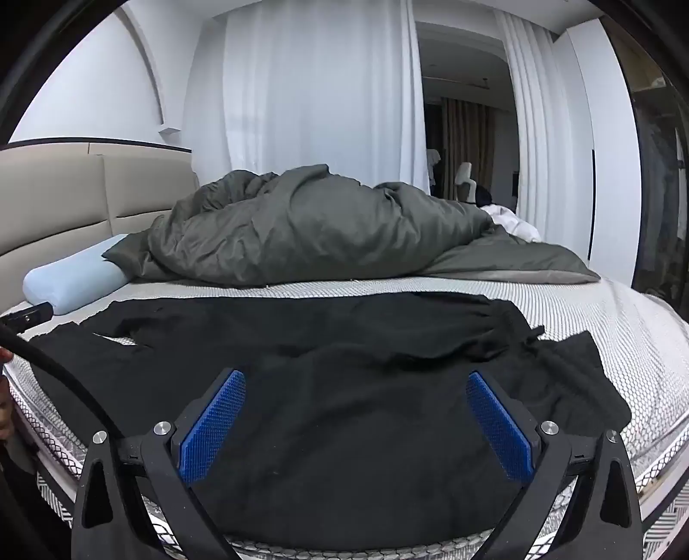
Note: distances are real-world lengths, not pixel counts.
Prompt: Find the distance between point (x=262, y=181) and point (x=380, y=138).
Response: 133.7cm

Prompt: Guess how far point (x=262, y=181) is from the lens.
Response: 113.8cm

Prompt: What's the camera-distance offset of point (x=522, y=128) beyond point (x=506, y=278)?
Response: 109.8cm

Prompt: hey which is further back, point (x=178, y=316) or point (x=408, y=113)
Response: Point (x=408, y=113)

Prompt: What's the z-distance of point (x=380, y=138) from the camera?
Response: 198.7cm

